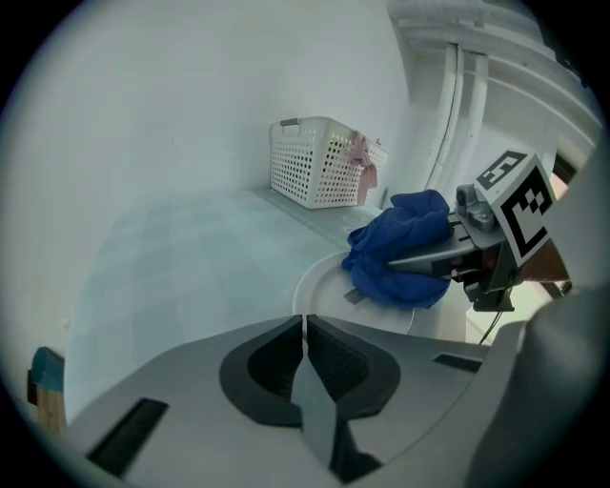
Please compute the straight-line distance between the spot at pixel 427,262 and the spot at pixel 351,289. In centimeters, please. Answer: 9.2 cm
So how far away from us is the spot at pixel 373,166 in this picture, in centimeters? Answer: 32.9 cm
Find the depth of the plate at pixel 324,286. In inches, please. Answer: 6.6 in
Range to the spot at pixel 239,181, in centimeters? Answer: 42.7 cm
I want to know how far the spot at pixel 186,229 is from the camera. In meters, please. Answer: 0.222 m
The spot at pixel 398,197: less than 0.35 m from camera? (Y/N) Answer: Y
